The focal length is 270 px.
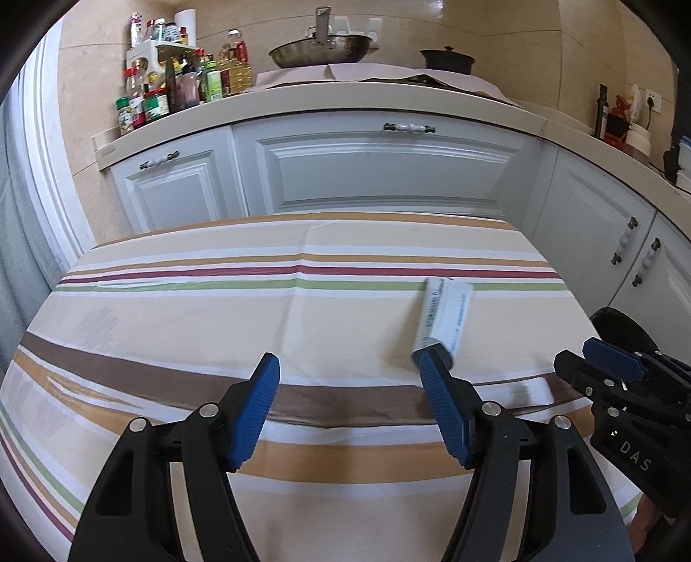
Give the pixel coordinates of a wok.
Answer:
(320,46)

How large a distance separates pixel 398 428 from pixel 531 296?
18.6 centimetres

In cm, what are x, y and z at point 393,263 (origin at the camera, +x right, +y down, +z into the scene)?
(4.3, -2.7, 25.6)

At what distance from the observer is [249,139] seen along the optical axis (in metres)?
0.492

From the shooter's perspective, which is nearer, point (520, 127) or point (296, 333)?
point (296, 333)

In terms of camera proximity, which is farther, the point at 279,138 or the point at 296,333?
the point at 279,138

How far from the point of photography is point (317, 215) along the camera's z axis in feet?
1.091

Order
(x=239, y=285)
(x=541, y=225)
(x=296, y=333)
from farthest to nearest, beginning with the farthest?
(x=541, y=225) > (x=239, y=285) > (x=296, y=333)

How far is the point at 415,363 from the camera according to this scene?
0.161m

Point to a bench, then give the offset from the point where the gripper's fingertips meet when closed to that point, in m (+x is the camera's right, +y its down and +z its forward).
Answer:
(173, 311), offset (-0.164, -0.015, 0.078)

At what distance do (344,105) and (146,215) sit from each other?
0.586 meters

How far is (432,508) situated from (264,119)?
0.646 meters

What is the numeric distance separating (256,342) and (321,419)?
0.078 m

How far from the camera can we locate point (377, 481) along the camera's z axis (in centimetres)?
11.5

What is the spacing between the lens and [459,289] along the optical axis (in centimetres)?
21.1

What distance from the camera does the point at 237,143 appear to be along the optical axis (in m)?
0.493

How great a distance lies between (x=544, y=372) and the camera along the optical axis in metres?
0.155

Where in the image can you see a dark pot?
(447, 61)

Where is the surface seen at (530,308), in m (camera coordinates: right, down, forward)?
(0.169, 0.017, 0.205)

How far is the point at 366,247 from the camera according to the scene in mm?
277
